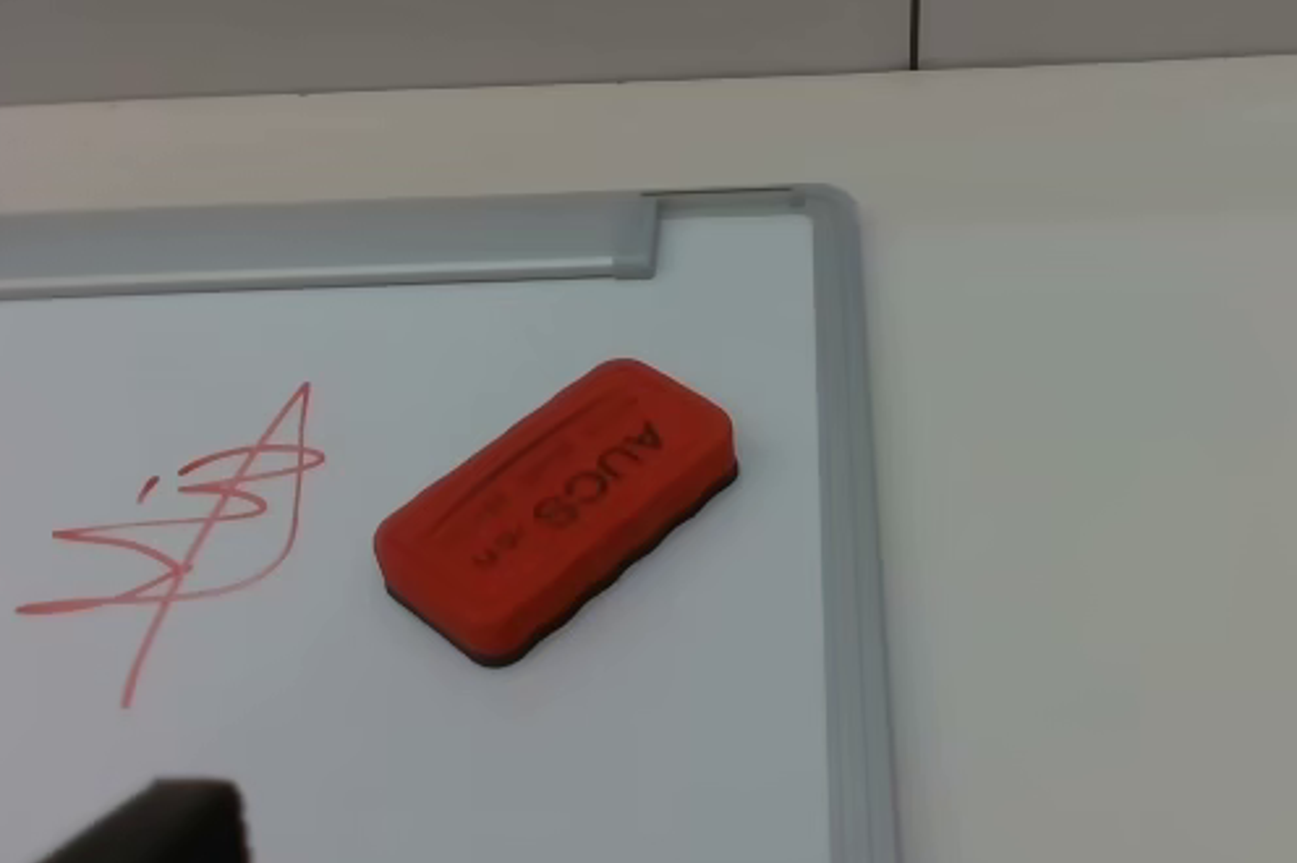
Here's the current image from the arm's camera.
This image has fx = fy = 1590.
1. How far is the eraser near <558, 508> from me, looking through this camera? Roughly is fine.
44 cm.
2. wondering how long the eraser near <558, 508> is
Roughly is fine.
10 cm.
